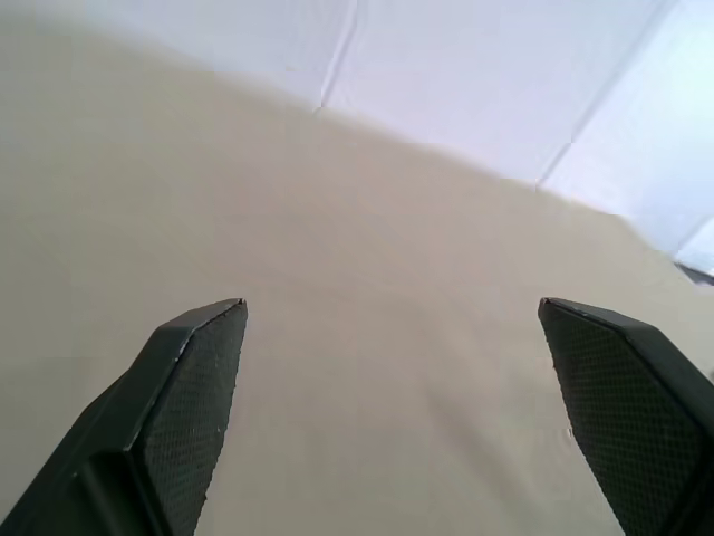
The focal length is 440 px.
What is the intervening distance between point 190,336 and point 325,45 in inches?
19.60

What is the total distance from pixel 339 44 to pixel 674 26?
16.89 inches

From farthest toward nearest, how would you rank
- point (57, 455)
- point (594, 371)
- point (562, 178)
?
point (562, 178)
point (594, 371)
point (57, 455)

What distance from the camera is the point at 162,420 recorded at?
6.3cm

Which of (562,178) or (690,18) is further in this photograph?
(562,178)

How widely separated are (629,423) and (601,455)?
12mm

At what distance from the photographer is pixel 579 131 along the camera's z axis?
2.101ft

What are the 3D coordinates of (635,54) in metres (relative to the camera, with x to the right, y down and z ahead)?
(0.365, -0.282, 0.566)

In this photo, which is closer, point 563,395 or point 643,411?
point 643,411

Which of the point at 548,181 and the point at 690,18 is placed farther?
the point at 548,181

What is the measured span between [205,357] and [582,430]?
74 millimetres

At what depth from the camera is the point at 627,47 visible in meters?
0.56

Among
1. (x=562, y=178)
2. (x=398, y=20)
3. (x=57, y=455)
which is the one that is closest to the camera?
(x=57, y=455)

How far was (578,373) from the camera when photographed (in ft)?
0.29

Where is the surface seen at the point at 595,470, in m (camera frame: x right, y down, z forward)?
(0.045, 0.038, 0.082)

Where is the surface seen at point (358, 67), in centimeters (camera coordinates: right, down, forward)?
(0.2, -23.8, 51.6)

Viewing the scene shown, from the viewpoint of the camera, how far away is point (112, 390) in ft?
0.21

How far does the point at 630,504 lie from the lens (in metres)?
0.07

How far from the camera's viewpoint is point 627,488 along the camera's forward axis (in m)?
0.07

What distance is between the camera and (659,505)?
0.07 m

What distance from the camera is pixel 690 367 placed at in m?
0.07

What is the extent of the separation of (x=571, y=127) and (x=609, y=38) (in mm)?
122

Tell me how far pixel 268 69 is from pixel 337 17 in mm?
98
